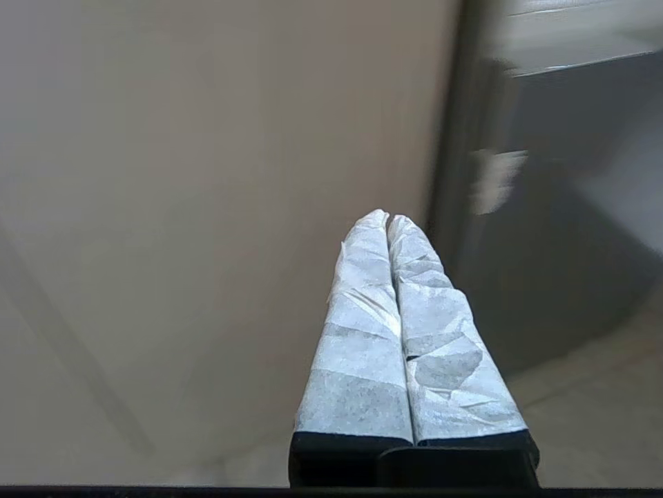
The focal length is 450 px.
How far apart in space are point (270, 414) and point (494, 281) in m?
0.530

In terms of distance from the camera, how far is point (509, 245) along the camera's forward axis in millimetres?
681

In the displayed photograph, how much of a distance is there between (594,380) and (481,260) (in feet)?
2.144

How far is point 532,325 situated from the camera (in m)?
0.927

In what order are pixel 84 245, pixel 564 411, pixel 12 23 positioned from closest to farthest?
pixel 12 23 < pixel 84 245 < pixel 564 411

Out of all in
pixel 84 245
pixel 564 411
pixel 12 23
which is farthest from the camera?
pixel 564 411

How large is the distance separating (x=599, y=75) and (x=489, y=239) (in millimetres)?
249

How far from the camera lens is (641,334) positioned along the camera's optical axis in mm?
1165

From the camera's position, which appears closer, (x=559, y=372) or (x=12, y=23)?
(x=12, y=23)

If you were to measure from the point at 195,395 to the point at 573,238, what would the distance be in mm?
704

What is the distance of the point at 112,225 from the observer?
50.5cm

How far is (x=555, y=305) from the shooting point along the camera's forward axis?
2.950ft

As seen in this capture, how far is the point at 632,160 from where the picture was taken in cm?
65.5

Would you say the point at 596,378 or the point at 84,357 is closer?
the point at 84,357

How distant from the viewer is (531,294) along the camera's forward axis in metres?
0.822

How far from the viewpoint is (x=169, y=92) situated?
42.8 cm

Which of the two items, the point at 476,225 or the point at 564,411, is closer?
the point at 476,225

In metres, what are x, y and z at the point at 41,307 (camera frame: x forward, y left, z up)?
(0.545, 0.348, -0.070)

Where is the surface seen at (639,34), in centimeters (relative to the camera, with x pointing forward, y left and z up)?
(55.3, -38.9, 27.1)

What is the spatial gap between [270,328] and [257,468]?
1.420ft

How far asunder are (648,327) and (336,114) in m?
1.134

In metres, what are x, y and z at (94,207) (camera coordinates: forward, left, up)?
(0.484, 0.252, 0.044)

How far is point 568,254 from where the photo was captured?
30.44 inches
